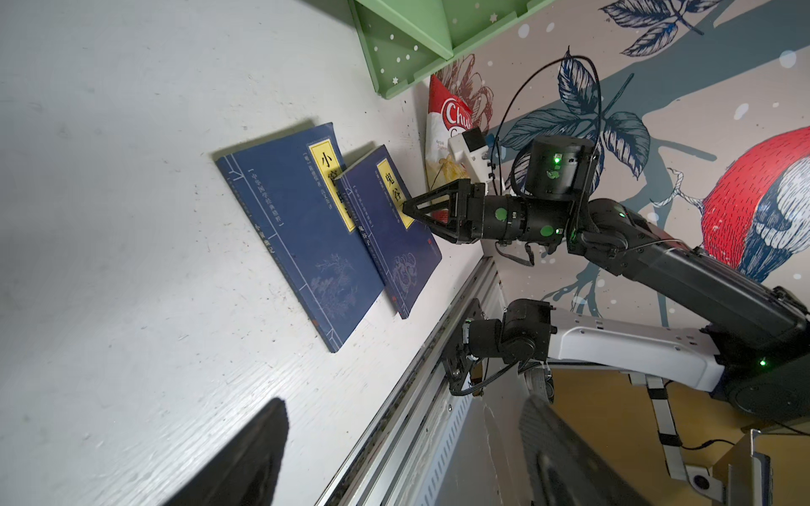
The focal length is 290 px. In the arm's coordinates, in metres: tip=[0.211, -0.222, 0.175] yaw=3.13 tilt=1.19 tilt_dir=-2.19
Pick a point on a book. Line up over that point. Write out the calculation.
Book: at (279, 174)
Spot straight below the gripper: (186, 396)
Offset right in the picture ≈ 0.024 m
Offset up in the picture ≈ 0.165 m
Picture right, in the arm's axes = (cos(yaw), sin(yaw)) = (cos(3.13), sin(3.13)) = (-1.000, 0.012)
Picture up, in the arm's axes = (-sin(yaw), cos(yaw)) = (-0.012, -1.000)
Move = offset right × picture right + offset up × picture up = 0.024 × (-1.000, 0.012) + 0.165 × (-0.012, -1.000) = (-0.026, -0.165) m
Target = tip + move = (0.211, -0.222) + (-0.026, -0.165) = (0.185, -0.387) m
Length of the move = √((-0.026)² + (-0.165)²) = 0.167 m
Lined up before the move (within 0.02 m)? 0.167 ≥ 0.02, so no
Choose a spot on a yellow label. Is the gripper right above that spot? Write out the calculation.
Yellow label: at (322, 150)
Spot straight below the gripper: (186, 396)
Offset right in the picture ≈ 0.062 m
Offset up in the picture ≈ 0.214 m
Picture right, in the arm's axes = (cos(yaw), sin(yaw)) = (cos(3.13), sin(3.13)) = (-1.000, 0.012)
Picture up, in the arm's axes = (-sin(yaw), cos(yaw)) = (-0.012, -1.000)
Move = offset right × picture right + offset up × picture up = 0.062 × (-1.000, 0.012) + 0.214 × (-0.012, -1.000) = (-0.065, -0.213) m
Target = tip + move = (0.211, -0.222) + (-0.065, -0.213) = (0.146, -0.435) m
Length of the move = √((-0.065)² + (-0.213)²) = 0.223 m
Lined up (within 0.02 m)? 0.223 ≥ 0.02, so no
